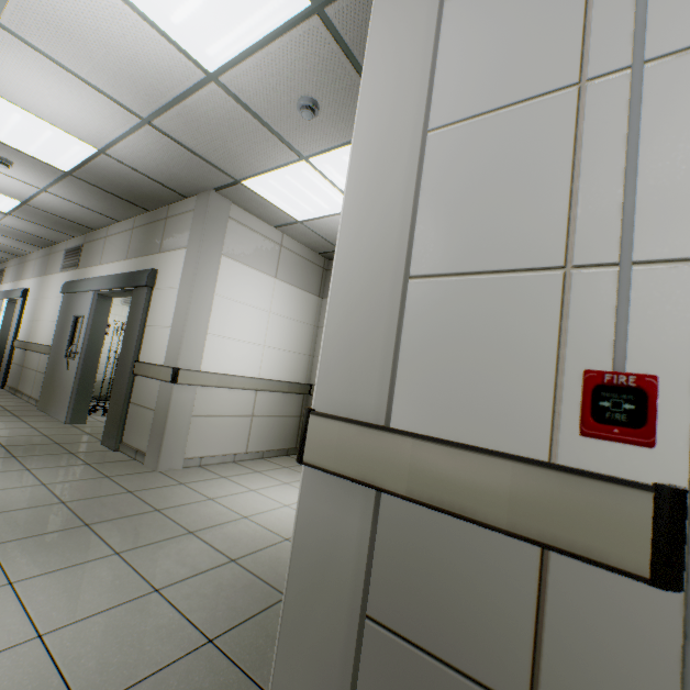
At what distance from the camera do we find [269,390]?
16.7ft

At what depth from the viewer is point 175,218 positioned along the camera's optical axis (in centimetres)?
465

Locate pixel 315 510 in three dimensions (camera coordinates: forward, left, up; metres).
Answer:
(1.13, 0.09, -0.53)

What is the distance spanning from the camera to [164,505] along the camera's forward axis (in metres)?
3.00

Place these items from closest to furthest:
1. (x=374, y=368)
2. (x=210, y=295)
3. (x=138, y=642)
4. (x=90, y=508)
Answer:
(x=374, y=368)
(x=138, y=642)
(x=90, y=508)
(x=210, y=295)

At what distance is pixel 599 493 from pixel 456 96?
3.87 ft

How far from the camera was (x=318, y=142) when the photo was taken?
10.1ft

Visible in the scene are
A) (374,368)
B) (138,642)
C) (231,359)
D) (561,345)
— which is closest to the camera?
(561,345)

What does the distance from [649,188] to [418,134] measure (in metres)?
0.66

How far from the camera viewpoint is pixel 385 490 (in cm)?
98

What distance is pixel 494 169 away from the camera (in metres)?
1.01

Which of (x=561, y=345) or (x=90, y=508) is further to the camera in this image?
(x=90, y=508)

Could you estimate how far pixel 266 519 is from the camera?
3.03 metres

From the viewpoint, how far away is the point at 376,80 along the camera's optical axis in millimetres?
1296

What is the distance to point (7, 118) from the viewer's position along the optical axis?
3373mm

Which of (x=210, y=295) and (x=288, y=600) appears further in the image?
(x=210, y=295)

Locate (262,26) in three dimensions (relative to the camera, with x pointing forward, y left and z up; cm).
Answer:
(212, 50, 191)

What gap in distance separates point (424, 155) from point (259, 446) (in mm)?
4661

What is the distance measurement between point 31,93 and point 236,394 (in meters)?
3.49

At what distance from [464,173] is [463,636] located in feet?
4.10

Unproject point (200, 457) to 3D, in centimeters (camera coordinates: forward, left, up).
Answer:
(429, 176, -138)

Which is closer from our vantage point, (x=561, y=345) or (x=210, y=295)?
(x=561, y=345)

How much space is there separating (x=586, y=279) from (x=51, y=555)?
298 centimetres
